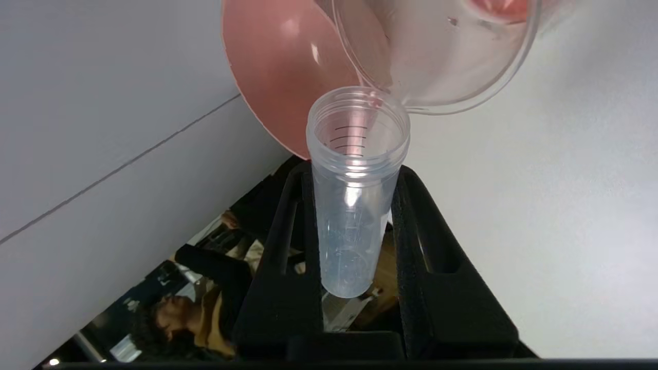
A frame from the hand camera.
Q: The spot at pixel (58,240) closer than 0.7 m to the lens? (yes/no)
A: yes
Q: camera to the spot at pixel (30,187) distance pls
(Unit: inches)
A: 11.9 in
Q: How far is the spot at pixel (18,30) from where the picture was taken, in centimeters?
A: 21.2 cm
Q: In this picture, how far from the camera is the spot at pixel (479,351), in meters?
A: 0.064 m
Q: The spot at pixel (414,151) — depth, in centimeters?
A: 32.1 cm
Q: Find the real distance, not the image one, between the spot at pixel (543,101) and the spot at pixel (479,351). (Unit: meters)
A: 0.203 m
